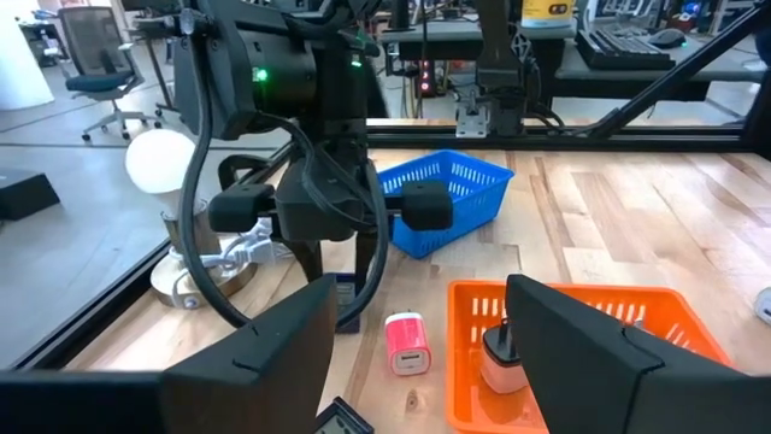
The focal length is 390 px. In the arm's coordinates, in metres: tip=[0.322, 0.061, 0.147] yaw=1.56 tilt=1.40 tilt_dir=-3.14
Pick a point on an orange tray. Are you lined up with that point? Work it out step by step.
Orange tray: pixel (486, 411)
Spot straight below the gripper: below the image
Error right in the image ≈ 0.041 m
Error up in the image ≈ 0.071 m
Image right, in the arm's axes = (cos(yaw), sin(yaw)) = (cos(1.56), sin(1.56)) = (0.011, 1.000)
Image up, in the arm's axes = (-sin(yaw), cos(yaw)) = (-1.000, 0.011)
Move = error right · image right + error up · image up = 0.041 · (0.011, 1.000) + 0.071 · (-1.000, 0.011) = (-0.071, 0.042) m
Goal = tip + move = (0.322, 0.061) + (-0.071, 0.042) = (0.251, 0.103) m
Length of the move = √((-0.071)² + 0.042²) = 0.082 m
Lined up (within 0.02 m)? 0.082 ≥ 0.02, so no
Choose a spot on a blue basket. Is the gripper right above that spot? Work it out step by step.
Blue basket: pixel (453, 166)
Spot straight below the gripper: below the image
Error right in the image ≈ 0.060 m
Error up in the image ≈ 0.365 m
Image right, in the arm's axes = (cos(yaw), sin(yaw)) = (cos(1.56), sin(1.56)) = (0.011, 1.000)
Image up, in the arm's axes = (-sin(yaw), cos(yaw)) = (-1.000, 0.011)
Move = error right · image right + error up · image up = 0.060 · (0.011, 1.000) + 0.365 · (-1.000, 0.011) = (-0.364, 0.064) m
Goal = tip + move = (0.322, 0.061) + (-0.364, 0.064) = (-0.042, 0.125) m
Length of the move = √((-0.364)² + 0.064²) = 0.370 m
Lined up (within 0.02 m)? 0.370 ≥ 0.02, so no
